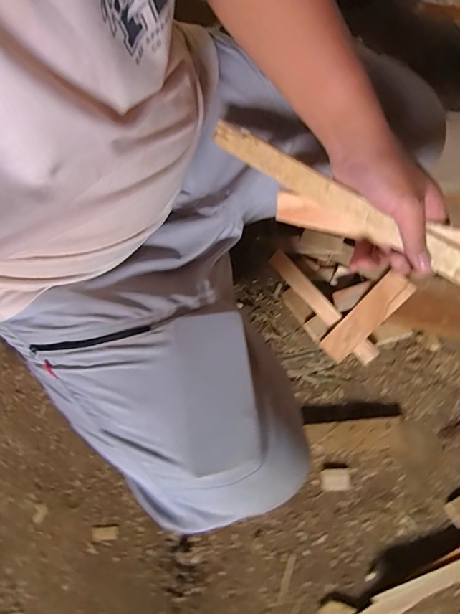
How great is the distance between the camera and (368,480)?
2.363 feet

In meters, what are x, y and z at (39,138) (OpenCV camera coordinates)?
(-0.118, -0.105, 0.254)

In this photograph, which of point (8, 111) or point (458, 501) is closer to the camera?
point (8, 111)

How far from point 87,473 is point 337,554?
1.489 ft

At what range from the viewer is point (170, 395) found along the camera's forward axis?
39.9 cm

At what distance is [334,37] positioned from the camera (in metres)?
0.348

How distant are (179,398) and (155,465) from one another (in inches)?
2.97

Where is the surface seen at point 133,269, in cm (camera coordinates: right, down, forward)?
(-10.2, -4.0, 43.4)

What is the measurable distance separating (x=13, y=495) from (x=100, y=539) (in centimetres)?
17.7

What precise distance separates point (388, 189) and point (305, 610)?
67.0 centimetres

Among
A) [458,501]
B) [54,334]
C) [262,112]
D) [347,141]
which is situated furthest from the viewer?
[458,501]

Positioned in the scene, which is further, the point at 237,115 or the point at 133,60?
the point at 237,115

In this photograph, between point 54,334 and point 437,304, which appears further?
point 437,304

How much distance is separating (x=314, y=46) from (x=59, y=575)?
84.3cm

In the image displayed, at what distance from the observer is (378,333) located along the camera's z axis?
777 millimetres

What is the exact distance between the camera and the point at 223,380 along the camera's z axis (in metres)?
0.405

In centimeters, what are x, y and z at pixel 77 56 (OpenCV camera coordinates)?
(-8.9, -14.6, 23.8)

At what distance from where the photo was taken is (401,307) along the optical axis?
72.6cm

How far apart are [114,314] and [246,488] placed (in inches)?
8.86

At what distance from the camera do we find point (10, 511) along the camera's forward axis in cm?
72.1

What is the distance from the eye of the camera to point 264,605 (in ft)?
2.189

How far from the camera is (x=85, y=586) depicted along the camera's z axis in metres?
0.687

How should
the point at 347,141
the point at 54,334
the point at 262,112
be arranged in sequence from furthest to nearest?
the point at 262,112 → the point at 54,334 → the point at 347,141
